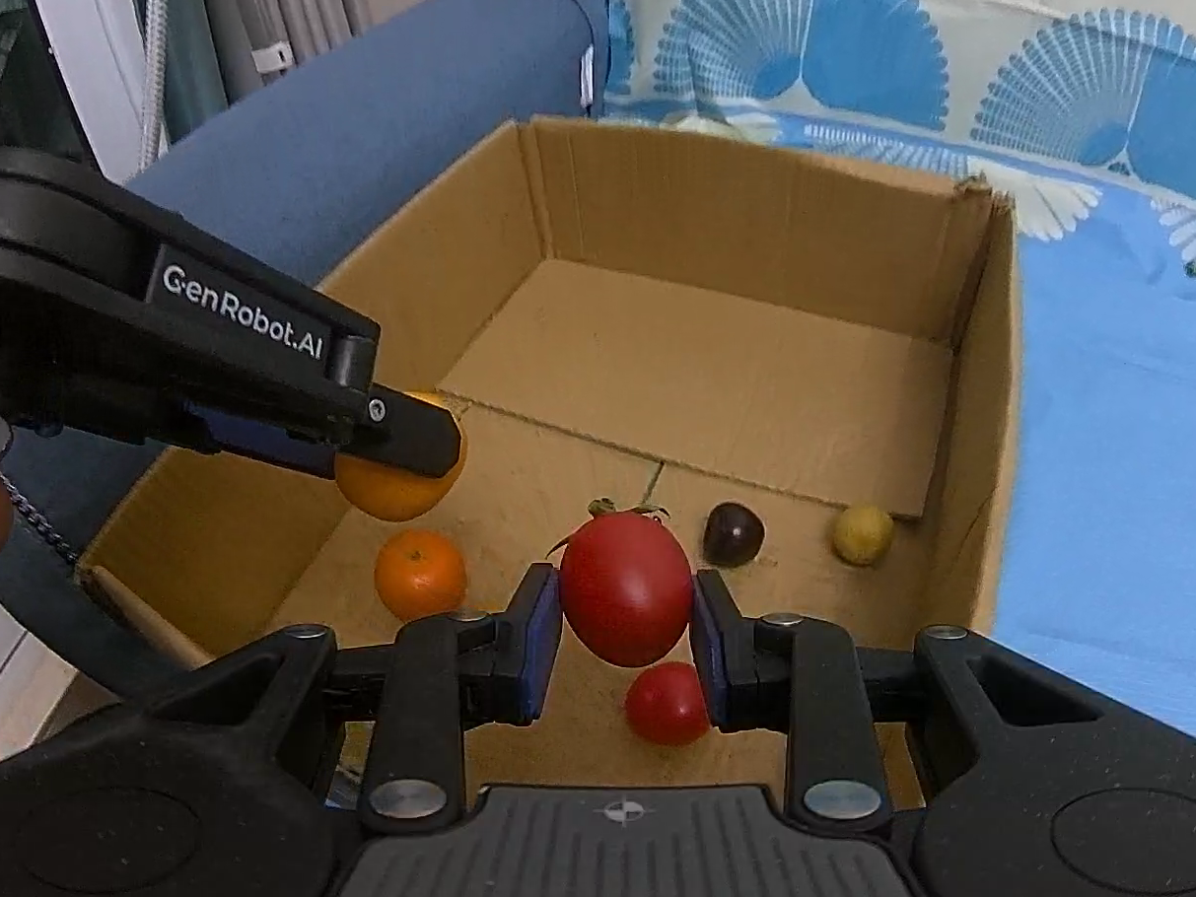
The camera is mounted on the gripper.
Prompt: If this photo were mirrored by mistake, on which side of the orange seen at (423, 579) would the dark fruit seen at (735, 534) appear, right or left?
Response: left

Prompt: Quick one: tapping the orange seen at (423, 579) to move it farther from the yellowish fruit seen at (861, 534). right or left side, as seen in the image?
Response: right

